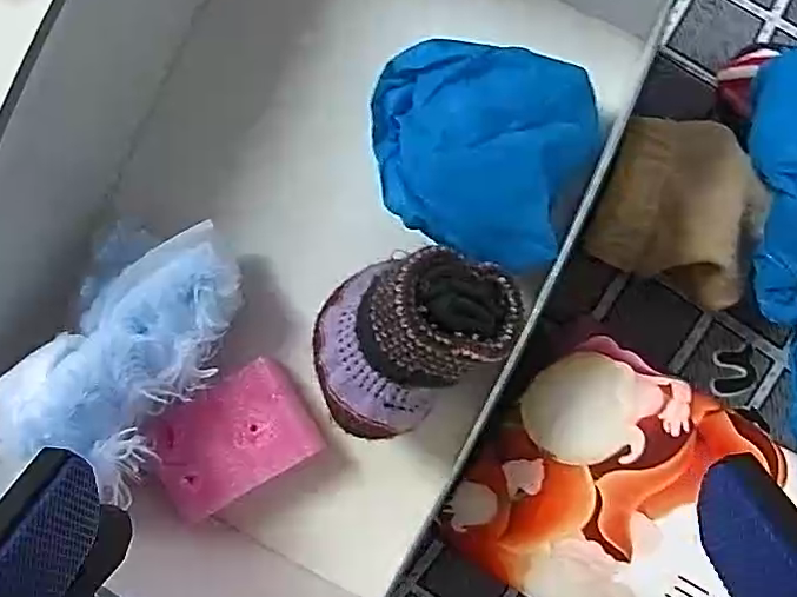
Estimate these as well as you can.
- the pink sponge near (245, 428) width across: 4.4 cm
